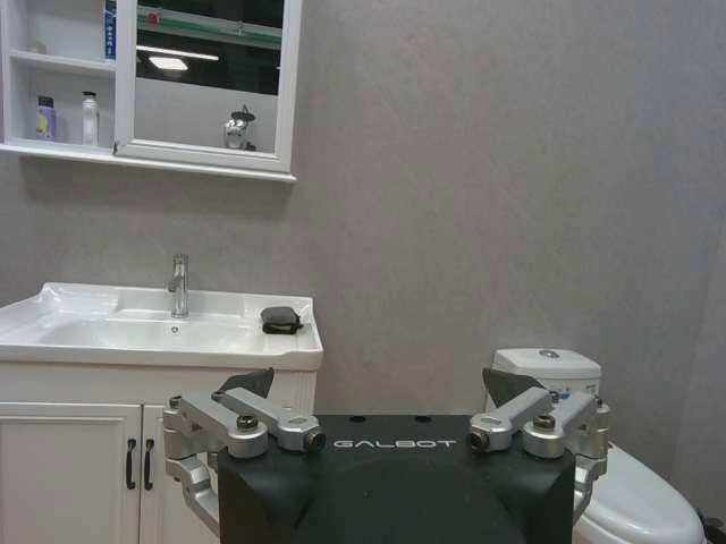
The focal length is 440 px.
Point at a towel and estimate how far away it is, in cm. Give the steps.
Pixel: (281, 320)
Edge pixels: (261, 320), (300, 320)
Size in pixels = 300 - 261 = 39 px
Physical size: about 10.7 cm
Distance = focal length * physical size / size in pixels = 440 * 10.7 / 39 = 120.7 cm
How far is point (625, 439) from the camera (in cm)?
174.7
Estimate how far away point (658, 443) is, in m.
1.789
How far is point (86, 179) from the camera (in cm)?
127.3
